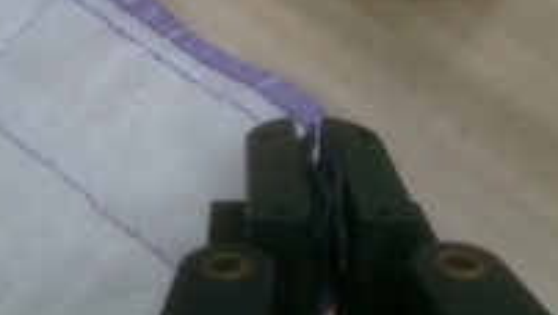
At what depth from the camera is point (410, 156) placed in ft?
0.434

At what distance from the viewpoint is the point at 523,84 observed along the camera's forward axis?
138 millimetres

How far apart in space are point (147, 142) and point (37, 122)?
0.074 feet

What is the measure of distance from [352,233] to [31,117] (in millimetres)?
70

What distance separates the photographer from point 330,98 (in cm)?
13.6

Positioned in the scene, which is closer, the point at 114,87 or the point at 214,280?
the point at 214,280

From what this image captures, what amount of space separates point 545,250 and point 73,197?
0.094 m

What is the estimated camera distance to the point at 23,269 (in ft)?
0.324

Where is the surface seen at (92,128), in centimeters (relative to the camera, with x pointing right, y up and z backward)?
(-3.6, 0.6, -11.3)

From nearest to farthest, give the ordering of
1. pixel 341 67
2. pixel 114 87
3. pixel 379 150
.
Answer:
pixel 379 150 < pixel 114 87 < pixel 341 67

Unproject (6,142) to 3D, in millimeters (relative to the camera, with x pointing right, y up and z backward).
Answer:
(-52, 3, -111)

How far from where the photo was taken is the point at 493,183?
0.429ft

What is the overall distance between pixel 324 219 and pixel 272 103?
1.32 inches

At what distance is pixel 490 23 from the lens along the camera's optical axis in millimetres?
143

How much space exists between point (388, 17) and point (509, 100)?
0.033 metres

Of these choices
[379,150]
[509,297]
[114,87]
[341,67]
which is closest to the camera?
[509,297]

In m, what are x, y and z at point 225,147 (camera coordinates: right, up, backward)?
(-0.010, 0.002, -0.111)

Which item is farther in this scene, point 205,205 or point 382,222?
point 205,205

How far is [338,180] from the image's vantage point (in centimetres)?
9.0

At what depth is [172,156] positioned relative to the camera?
110 millimetres

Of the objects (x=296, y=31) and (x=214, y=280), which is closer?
(x=214, y=280)

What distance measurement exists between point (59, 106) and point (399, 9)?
0.265 feet

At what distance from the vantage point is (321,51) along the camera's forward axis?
13.9 centimetres
